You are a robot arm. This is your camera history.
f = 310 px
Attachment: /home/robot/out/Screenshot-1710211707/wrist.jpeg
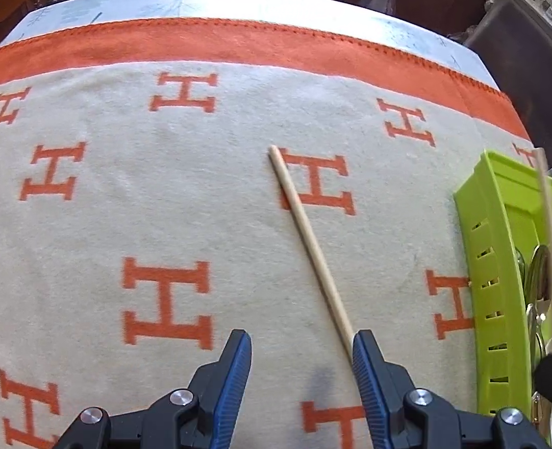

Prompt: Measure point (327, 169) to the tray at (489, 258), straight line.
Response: Approx. 11.9 cm

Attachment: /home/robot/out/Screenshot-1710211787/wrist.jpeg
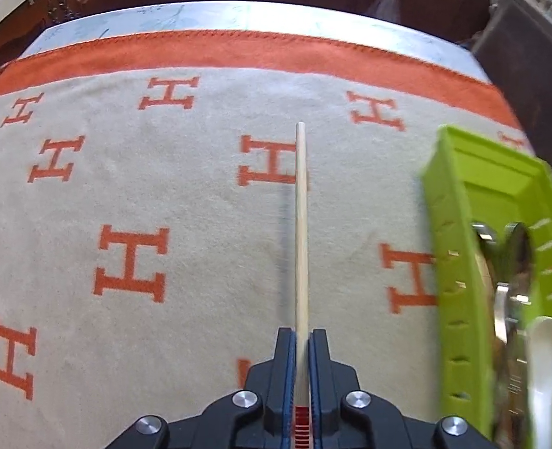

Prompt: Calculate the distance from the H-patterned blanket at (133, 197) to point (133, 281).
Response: Approx. 5.6 cm

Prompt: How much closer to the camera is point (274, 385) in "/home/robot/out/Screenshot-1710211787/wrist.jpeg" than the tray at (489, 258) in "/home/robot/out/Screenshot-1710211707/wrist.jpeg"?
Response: 8.0 cm

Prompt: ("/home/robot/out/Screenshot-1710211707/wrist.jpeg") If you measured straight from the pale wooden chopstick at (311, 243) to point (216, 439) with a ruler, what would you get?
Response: Approx. 12.0 cm

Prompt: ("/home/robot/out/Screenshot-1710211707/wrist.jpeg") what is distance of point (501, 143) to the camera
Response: Approx. 25.7 cm

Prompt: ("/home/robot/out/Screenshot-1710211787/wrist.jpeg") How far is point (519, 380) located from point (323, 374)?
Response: Approx. 15.7 cm

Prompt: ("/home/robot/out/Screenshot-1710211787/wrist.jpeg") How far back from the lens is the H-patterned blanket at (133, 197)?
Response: Approx. 18.9 cm

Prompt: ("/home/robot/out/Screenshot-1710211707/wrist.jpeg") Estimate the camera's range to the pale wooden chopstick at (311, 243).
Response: Approx. 17.1 cm

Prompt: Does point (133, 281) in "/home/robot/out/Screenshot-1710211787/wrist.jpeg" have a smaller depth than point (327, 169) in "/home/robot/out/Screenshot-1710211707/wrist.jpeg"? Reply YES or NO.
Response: YES

